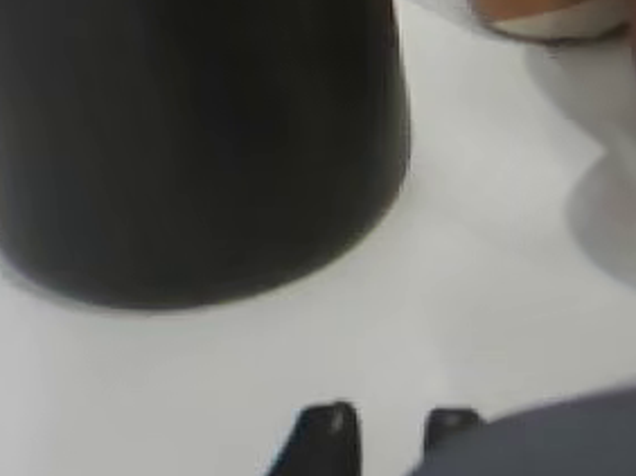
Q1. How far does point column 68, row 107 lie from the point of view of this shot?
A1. Approx. 18.4 cm.

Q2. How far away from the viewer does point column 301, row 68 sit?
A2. Approx. 18.8 cm.

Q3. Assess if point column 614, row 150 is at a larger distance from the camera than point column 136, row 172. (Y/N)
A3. Y.

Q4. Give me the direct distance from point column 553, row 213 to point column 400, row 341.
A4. Approx. 4.6 cm.

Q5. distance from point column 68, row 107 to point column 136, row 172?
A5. Approx. 1.5 cm.

